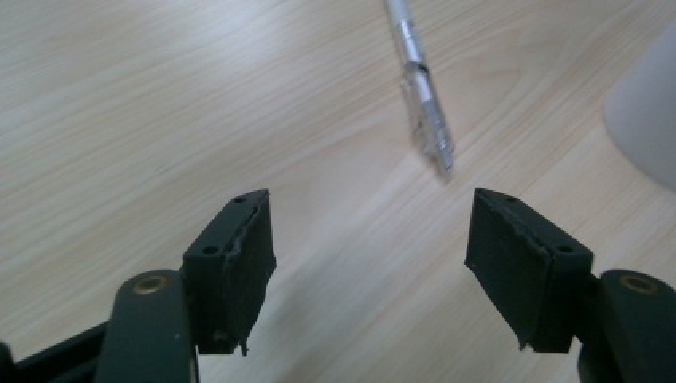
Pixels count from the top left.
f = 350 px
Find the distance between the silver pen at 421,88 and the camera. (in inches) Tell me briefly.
6.8 inches, roughly.
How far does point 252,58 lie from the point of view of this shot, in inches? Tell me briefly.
Around 7.6 inches.
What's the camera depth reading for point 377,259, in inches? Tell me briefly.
5.5 inches.
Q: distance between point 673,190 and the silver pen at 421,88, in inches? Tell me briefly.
approx 4.8 inches
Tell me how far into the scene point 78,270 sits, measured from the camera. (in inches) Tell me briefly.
Somewhere near 5.4 inches.
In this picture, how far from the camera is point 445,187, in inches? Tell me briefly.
Looks like 6.1 inches.
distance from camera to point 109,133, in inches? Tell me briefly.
6.6 inches.
